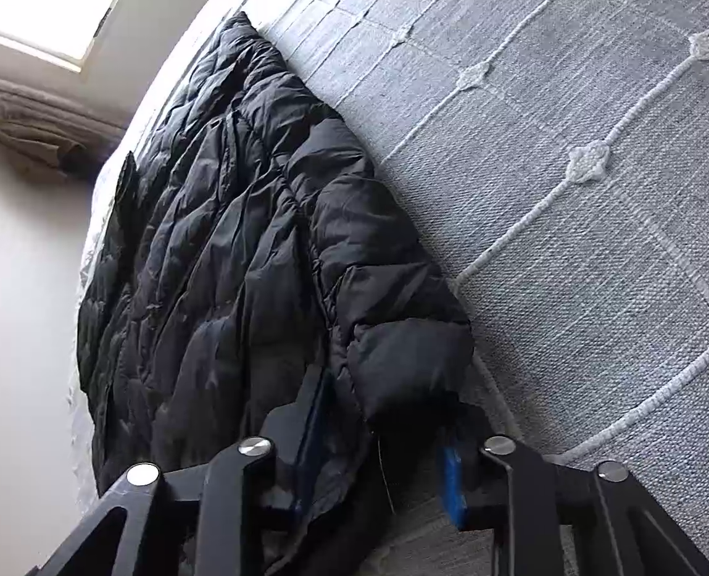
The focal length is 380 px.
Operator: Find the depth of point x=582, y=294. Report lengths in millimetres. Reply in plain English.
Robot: Along the camera's viewing axis, point x=582, y=294 is 95 millimetres out.
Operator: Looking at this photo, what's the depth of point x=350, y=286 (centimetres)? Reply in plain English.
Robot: From the lens, point x=350, y=286 is about 12.2 centimetres away.
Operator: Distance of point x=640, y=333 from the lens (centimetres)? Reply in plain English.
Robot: The distance between the lens and point x=640, y=333 is 8.0 centimetres.
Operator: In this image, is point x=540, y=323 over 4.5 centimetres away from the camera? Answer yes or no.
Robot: yes
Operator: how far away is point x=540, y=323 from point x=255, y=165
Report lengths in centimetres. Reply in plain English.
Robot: From point x=255, y=165 to point x=540, y=323 it is 17.0 centimetres.
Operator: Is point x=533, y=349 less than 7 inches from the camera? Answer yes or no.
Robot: yes
